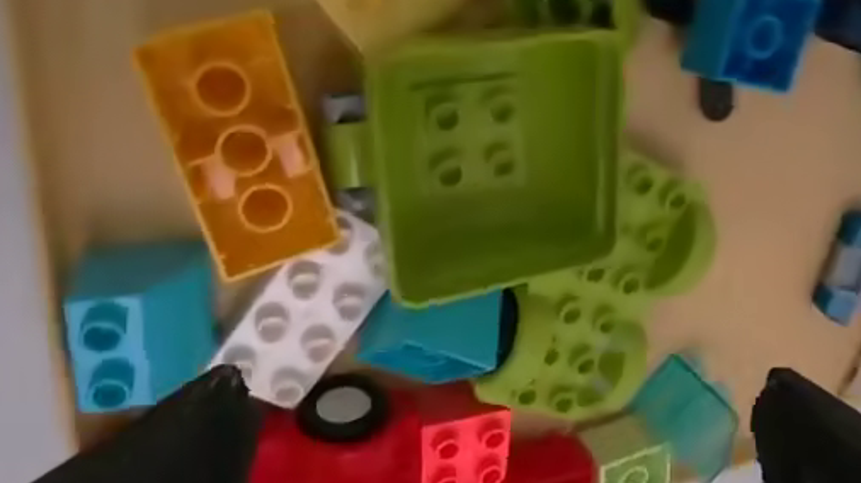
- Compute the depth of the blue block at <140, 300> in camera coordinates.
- About 167 mm
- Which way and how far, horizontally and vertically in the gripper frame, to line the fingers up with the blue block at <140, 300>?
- Left 91 mm, down 31 mm
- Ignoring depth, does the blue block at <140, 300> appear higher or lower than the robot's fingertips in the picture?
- Higher
